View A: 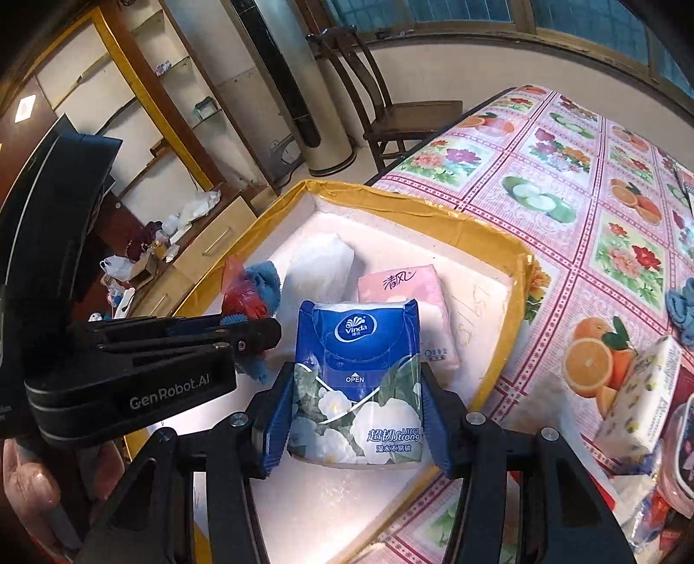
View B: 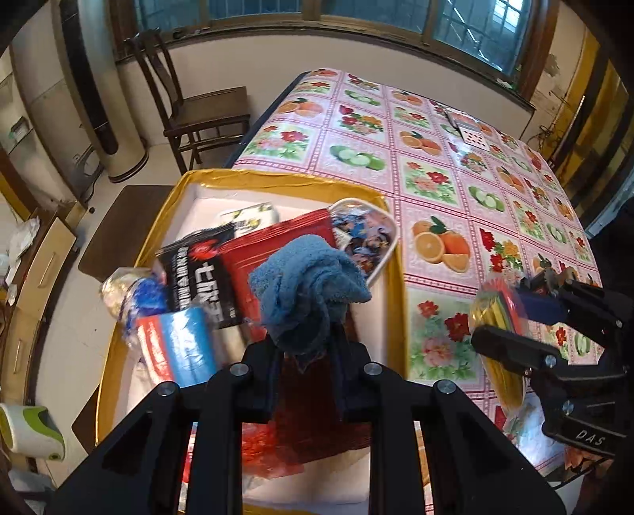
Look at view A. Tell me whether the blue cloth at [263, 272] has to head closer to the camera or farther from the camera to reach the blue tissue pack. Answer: closer
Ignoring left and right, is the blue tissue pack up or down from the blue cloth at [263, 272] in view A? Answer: down
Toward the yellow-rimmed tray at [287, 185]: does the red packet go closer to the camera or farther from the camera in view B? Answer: farther
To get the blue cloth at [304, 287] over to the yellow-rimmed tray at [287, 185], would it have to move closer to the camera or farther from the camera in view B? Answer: farther
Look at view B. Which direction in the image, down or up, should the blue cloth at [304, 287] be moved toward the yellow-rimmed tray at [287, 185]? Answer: up
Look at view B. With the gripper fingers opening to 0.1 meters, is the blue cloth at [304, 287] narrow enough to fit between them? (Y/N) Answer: Y
